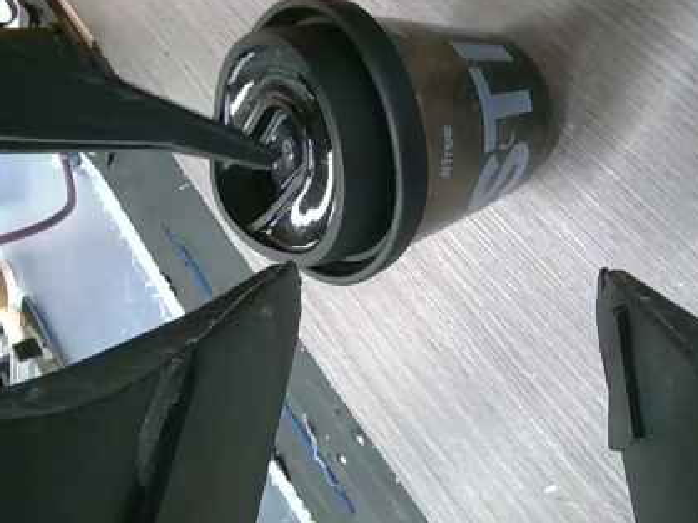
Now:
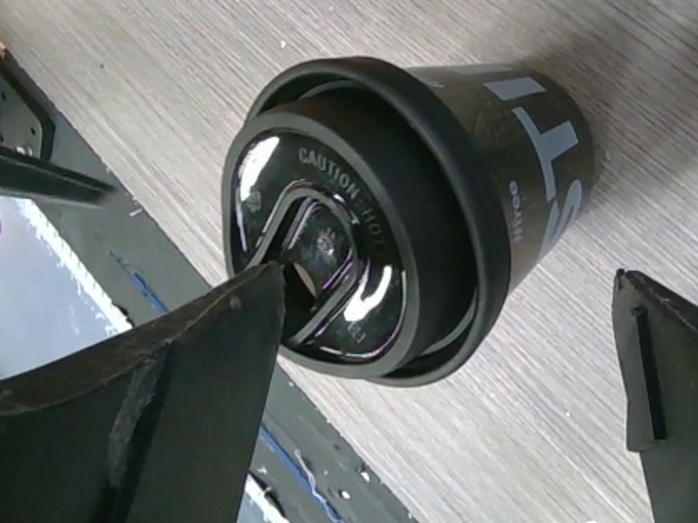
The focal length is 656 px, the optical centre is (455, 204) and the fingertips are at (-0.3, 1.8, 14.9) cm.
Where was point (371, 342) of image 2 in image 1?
[307, 236]
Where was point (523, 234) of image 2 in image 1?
[451, 173]
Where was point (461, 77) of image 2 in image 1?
[429, 34]
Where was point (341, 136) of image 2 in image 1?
[305, 59]
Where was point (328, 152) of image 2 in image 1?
[295, 72]
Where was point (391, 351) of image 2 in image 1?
[319, 245]
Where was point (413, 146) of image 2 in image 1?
[358, 73]
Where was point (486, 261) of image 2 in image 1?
[404, 181]
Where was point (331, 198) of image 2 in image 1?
[295, 111]
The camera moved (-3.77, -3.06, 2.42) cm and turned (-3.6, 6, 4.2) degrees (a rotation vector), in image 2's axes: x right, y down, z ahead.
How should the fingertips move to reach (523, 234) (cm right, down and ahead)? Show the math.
In image 1: (451, 173)
Lens distortion: small
Corrected for the turn = (451, 173) rotated by (3.6, -6, -4.2) degrees = (378, 134)
Disparity in x = 378 - 523 = -145 px
Pixels from centre = 378 - 455 = -77 px
Depth = (focal length × move right - pixels from centre × move ahead) / disparity = (656 × (-3.77) - (-77) × 2.42) / (-145) = (-2473.12 - (-186.34)) / (-145) = -2286.78 / (-145) = 15.8 cm
Right of the camera = (x - centre x) × depth / focal length = (523 - 455) × 15.8 / 656 = 1.6 cm
Down from the camera = (y - centre y) × depth / focal length = (234 - 204) × 15.8 / 656 = 0.7 cm
Offset = (right, down, depth) - fingertips = (1.6, 0.7, 15.8) - (-0.3, 1.8, 14.9) = (1.9, -1.1, 0.9) cm
Between the fingers? maybe
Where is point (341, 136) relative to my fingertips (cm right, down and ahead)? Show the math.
In image 1: (305, 59)
Lens distortion: small
Corrected for the turn = (305, 59) rotated by (3.6, -6, -4.2) degrees = (215, 24)
Disparity in x = 215 - 341 = -126 px
Pixels from centre = 215 - 455 = -240 px
Depth = (focal length × move right - pixels from centre × move ahead) / disparity = (656 × (-3.77) - (-240) × 2.42) / (-126) = (-2473.12 - (-580.8)) / (-126) = -1892.32 / (-126) = 15.0 cm
Right of the camera = (x - centre x) × depth / focal length = (341 - 455) × 15.0 / 656 = -2.6 cm
Down from the camera = (y - centre y) × depth / focal length = (136 - 204) × 15.0 / 656 = -1.6 cm
Offset = (right, down, depth) - fingertips = (-2.6, -1.6, 15.0) - (-0.3, 1.8, 14.9) = (-2.3, -3.4, 0.1) cm
Between the fingers? no
